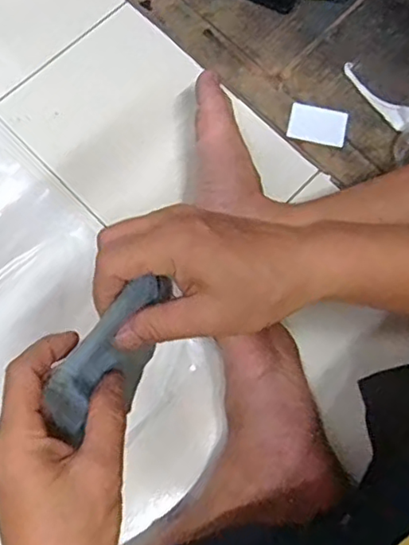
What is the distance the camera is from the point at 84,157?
623 mm

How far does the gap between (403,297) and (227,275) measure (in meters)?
0.099

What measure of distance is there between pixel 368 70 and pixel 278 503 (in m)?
0.461

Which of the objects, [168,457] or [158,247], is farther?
[168,457]

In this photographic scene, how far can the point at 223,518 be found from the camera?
0.511 meters

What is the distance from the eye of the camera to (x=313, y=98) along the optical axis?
669 millimetres

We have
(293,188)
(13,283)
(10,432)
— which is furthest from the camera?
(293,188)

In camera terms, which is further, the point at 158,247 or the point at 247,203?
the point at 247,203

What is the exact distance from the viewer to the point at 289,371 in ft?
1.830

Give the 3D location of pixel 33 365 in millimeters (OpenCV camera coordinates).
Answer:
(-92, 50, 317)

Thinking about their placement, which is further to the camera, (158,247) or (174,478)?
(174,478)

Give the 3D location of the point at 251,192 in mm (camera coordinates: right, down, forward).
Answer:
(42, -74, 551)

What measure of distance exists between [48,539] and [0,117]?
0.469 meters

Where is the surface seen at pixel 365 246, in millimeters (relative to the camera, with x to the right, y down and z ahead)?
(85, -15, 334)

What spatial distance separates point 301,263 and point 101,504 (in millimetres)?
159

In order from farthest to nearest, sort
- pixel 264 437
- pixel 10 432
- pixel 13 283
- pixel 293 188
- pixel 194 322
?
pixel 293 188, pixel 13 283, pixel 264 437, pixel 194 322, pixel 10 432

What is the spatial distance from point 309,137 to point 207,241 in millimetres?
383

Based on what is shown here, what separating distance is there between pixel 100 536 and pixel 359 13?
614mm

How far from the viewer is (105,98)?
64.4 centimetres

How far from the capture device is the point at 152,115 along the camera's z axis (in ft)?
2.118

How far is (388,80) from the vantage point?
26.56 inches

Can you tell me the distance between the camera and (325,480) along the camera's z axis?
52.7 cm

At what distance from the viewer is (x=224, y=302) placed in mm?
321
